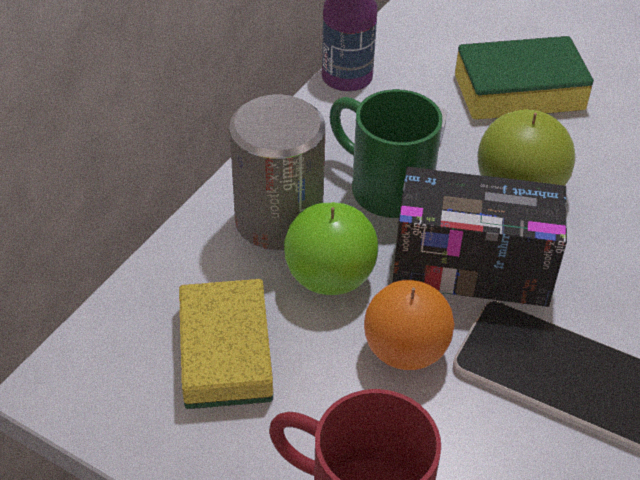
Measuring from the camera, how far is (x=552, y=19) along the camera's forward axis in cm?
109.5

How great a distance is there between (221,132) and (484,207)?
0.659 meters

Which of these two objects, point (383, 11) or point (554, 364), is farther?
point (383, 11)

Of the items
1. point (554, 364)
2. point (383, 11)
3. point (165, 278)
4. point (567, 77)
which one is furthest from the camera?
point (383, 11)

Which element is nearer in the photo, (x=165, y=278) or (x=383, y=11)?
(x=165, y=278)

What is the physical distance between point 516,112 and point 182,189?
59.2 cm

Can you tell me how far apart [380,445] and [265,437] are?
0.084 metres

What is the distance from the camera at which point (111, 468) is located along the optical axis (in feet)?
2.355

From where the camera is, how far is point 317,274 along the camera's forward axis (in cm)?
78.8

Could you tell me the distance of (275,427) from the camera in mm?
676

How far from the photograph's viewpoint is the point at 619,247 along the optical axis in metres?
0.870

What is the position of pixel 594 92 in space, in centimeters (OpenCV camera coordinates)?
(26.5, -14.3, 101.2)

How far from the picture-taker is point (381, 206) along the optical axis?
2.893 ft

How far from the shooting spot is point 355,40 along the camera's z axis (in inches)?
37.94

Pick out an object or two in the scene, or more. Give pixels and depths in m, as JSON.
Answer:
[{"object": "mug", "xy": [385, 157], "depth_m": 0.842}]

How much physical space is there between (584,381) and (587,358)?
0.072 ft

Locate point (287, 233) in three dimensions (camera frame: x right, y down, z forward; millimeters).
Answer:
(-25, -5, 809)

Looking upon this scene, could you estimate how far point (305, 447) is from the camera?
0.732 m
